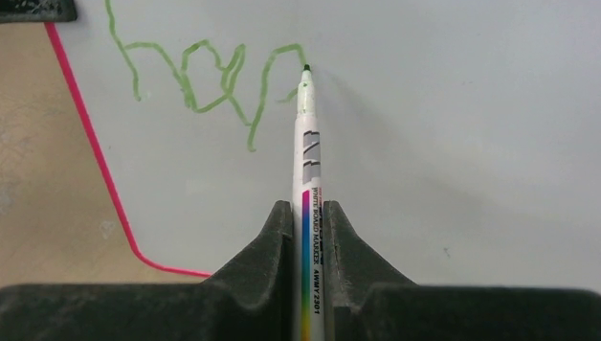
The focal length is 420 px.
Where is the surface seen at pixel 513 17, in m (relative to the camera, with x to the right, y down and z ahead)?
(0.096, -0.069, 0.183)

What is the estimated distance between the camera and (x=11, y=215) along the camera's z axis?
391 mm

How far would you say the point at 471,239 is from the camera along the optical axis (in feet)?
0.901

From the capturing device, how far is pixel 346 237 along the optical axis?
0.108 metres

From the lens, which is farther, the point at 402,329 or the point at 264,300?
the point at 264,300

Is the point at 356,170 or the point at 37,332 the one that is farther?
the point at 356,170

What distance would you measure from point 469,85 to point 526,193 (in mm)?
85

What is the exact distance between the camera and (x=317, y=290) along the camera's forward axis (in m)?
0.109

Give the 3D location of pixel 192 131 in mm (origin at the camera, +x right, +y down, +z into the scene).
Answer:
(-65, -24, 256)

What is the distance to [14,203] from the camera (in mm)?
393

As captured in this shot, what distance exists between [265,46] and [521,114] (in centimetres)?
13.7

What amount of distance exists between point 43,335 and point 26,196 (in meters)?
0.430

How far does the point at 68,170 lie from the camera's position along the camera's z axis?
39.5cm

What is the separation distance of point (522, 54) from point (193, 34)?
0.162m

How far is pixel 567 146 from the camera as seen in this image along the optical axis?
8.63 inches

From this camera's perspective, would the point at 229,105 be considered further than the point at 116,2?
Yes

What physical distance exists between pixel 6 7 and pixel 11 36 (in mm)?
278

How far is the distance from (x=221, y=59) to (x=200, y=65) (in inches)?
0.50

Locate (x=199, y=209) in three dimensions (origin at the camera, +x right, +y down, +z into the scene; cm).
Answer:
(-7.2, 2.8, 30.0)

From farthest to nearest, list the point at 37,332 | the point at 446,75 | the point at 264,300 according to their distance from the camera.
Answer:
the point at 446,75 > the point at 264,300 > the point at 37,332

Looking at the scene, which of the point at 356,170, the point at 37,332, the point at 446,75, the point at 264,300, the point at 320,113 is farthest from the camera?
the point at 356,170

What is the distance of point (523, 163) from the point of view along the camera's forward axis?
23.1 cm

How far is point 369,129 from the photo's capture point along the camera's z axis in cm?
23.4
